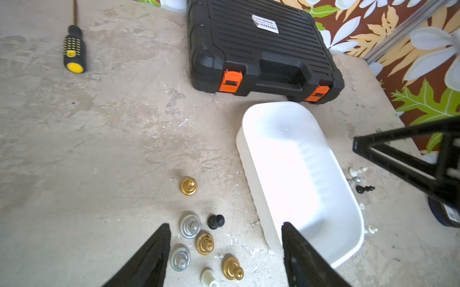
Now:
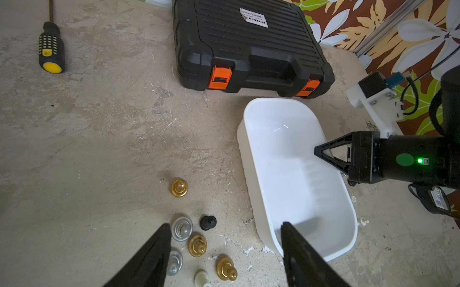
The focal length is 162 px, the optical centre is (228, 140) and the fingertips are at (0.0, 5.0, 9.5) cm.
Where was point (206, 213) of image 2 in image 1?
[214, 212]
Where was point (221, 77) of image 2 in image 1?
[232, 80]
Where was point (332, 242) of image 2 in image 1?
[336, 246]
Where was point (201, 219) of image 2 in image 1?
[209, 217]
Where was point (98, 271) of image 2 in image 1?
[110, 262]
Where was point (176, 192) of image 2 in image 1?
[186, 190]
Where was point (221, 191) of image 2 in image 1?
[228, 191]
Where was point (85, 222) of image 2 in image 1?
[100, 214]
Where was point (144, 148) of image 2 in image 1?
[156, 146]
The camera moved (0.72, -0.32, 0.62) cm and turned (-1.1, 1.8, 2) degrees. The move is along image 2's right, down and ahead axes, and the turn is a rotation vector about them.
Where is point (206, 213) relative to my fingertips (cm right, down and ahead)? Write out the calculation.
Match in image 1: (214, 212)
Lens distortion: small
Without the rotation = (214, 212) rotated by (1.1, -1.8, -2) degrees = (211, 209)
Parallax in x = 211 - 206 = 5 px, too small to triangulate
Estimated depth ≈ 25.0 cm
Right of the camera ≈ -3.3 cm
Down from the camera ≈ 10.5 cm
From the fingertips = (right, down, depth) - fingertips = (-3.3, 10.5, 25.0) - (0.0, 5.0, 9.5) = (-3.3, 5.5, 15.5) cm
Between the fingers? no
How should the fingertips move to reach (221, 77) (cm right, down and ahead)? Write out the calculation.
Match in image 1: (232, 80)
Lens distortion: small
Without the rotation = (232, 80) rotated by (1.1, -1.8, -2) degrees = (225, 76)
Parallax in x = 225 - 221 = 4 px, too small to triangulate
Estimated depth ≈ 29.7 cm
Right of the camera ≈ -1.3 cm
Down from the camera ≈ -10.9 cm
From the fingertips = (right, down, depth) - fingertips = (-1.3, -10.9, 29.7) - (0.0, 5.0, 9.5) = (-1.3, -15.9, 20.2) cm
Between the fingers? no
